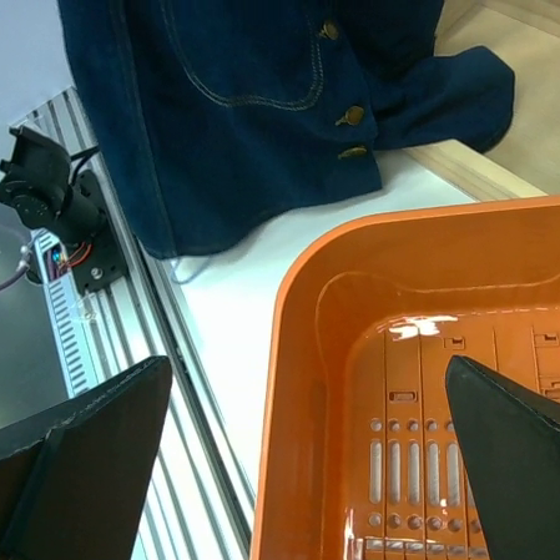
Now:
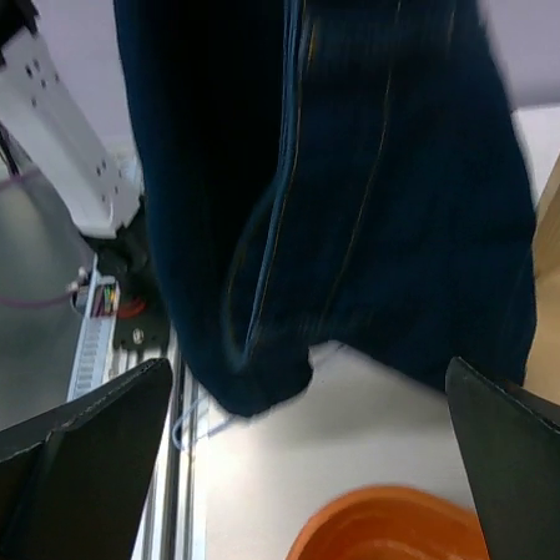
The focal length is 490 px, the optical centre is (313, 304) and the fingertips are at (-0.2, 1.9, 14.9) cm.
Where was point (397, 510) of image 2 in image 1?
[369, 260]
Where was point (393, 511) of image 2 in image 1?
[366, 264]
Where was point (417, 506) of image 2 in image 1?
[383, 230]
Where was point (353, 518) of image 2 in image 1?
[329, 284]
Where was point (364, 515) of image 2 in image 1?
[340, 276]
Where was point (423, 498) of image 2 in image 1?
[384, 216]
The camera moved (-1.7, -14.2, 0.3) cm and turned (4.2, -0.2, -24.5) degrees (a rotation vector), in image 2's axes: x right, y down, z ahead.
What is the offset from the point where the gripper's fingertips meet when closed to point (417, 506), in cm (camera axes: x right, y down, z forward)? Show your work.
In image 1: (383, 230)
Lens distortion: small
Corrected for the turn = (383, 230) rotated by (-4.2, 0.2, 24.5) degrees = (401, 301)
Disparity in y = 301 - 506 = -205 px
Pixels from centre = 301 - 304 = -3 px
Depth = (focal length · move down - pixels from centre · move ahead) / disparity = (490 · (-14.2) - (-3) · 0.3) / (-205) = (-6958 - (-0.9)) / (-205) = -6957.1 / (-205) = 33.9 cm
Right of the camera = (x - centre x) · depth / focal length = (417 - 313) · 33.9 / 490 = 7.2 cm
Down from the camera = (y - centre y) · depth / focal length = (506 - 304) · 33.9 / 490 = 14.0 cm
From the fingertips = (right, down, depth) - fingertips = (7.2, 14.0, 33.9) - (-0.2, 1.9, 14.9) = (7.4, 12.1, 19.0) cm
Between the fingers? no
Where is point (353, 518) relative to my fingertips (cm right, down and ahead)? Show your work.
In image 1: (329, 284)
Lens distortion: small
Corrected for the turn = (329, 284) rotated by (-4.2, 0.2, 24.5) degrees = (330, 328)
Disparity in y = 328 - 518 = -190 px
Pixels from centre = 328 - 304 = 24 px
Depth = (focal length · move down - pixels from centre · move ahead) / disparity = (490 · (-14.2) - 24 · 0.3) / (-190) = (-6958 - 7.2) / (-190) = -6965.2 / (-190) = 36.7 cm
Right of the camera = (x - centre x) · depth / focal length = (353 - 313) · 36.7 / 490 = 3.0 cm
Down from the camera = (y - centre y) · depth / focal length = (518 - 304) · 36.7 / 490 = 16.0 cm
From the fingertips = (right, down, depth) - fingertips = (3.0, 16.0, 36.7) - (-0.2, 1.9, 14.9) = (3.2, 14.1, 21.8) cm
Between the fingers? no
